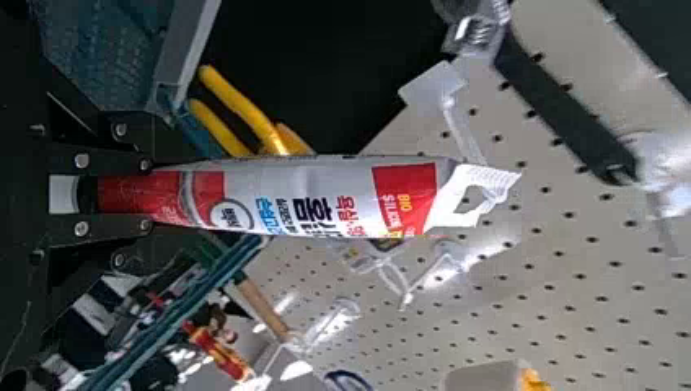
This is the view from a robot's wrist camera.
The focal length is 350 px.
Input: What distance is the spot at pixel x=554, y=20 from the camera at?
Output: 22.9 cm
Input: Where in the image do you see a tube, and how far from the camera (in centimetres)?
Output: x=302, y=196, 9.7 cm
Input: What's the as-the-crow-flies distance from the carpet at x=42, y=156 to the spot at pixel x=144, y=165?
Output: can't see any carpet
